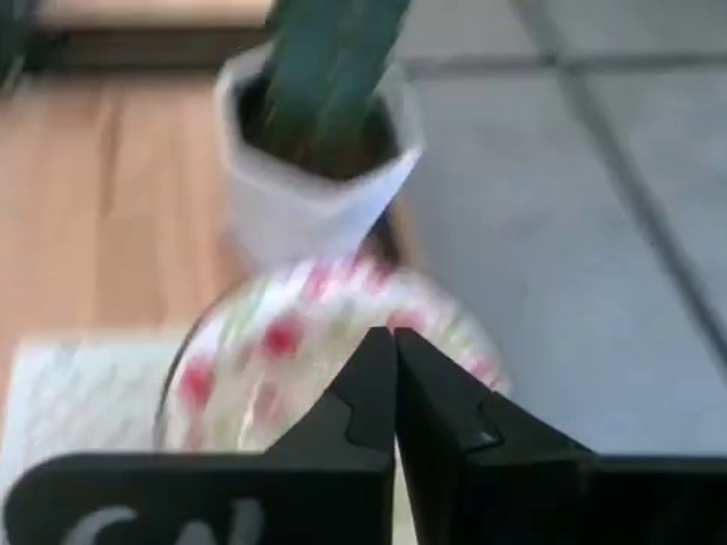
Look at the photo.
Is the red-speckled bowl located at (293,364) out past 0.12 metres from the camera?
Yes
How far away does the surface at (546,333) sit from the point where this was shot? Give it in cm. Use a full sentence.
The surface at (546,333) lies at roughly 136.7 centimetres from the camera.
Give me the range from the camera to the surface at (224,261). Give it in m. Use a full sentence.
The distance between the lens and the surface at (224,261) is 0.408 metres.
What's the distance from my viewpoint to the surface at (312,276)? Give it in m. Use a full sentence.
The surface at (312,276) lies at roughly 0.191 metres from the camera.
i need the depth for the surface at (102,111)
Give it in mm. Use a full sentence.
The depth of the surface at (102,111) is 452 millimetres.
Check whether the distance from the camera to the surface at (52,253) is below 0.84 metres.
Yes
